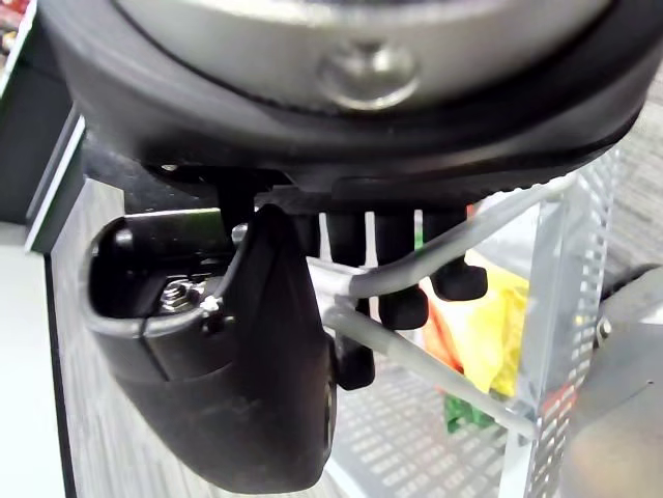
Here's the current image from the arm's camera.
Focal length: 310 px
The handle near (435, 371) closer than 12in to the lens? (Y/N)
Y
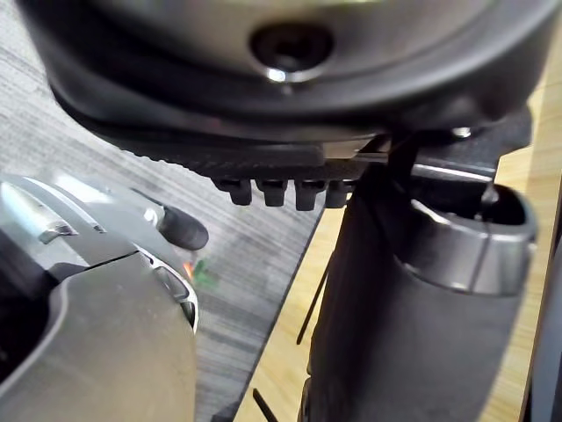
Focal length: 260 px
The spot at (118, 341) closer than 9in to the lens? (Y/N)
Y
